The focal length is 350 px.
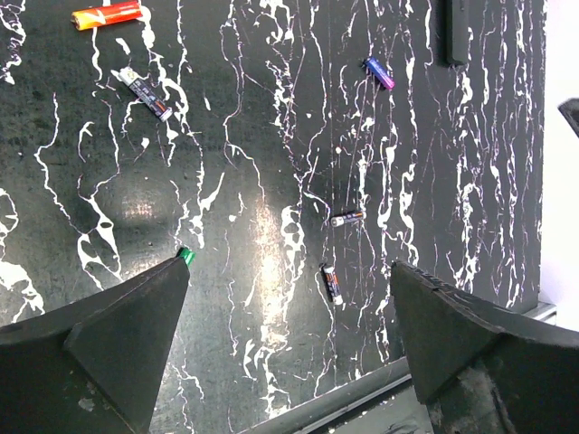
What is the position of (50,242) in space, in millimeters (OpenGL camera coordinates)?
(-158, -15, -229)

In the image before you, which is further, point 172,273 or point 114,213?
point 114,213

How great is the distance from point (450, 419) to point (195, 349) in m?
0.237

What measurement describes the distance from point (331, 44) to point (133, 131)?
214 mm

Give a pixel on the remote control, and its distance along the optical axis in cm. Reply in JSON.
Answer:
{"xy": [450, 31], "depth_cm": 45.3}

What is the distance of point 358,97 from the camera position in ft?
1.231

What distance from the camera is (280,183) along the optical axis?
1.070 ft

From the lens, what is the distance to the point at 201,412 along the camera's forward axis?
0.295m

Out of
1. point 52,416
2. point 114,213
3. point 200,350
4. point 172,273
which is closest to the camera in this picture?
point 52,416

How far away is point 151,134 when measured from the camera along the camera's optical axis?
0.854 ft

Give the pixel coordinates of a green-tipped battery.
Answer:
(185, 256)

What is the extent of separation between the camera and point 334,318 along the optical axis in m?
0.374

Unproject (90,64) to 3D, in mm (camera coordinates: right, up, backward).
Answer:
(-135, 105, -236)

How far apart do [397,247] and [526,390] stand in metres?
0.372

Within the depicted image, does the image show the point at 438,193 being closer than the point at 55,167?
No

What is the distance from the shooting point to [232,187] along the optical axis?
30.0cm

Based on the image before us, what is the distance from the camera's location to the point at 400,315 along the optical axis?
0.136 meters

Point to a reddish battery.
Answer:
(107, 14)

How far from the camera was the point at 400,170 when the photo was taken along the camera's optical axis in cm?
42.0

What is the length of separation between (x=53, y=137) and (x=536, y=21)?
74.2cm
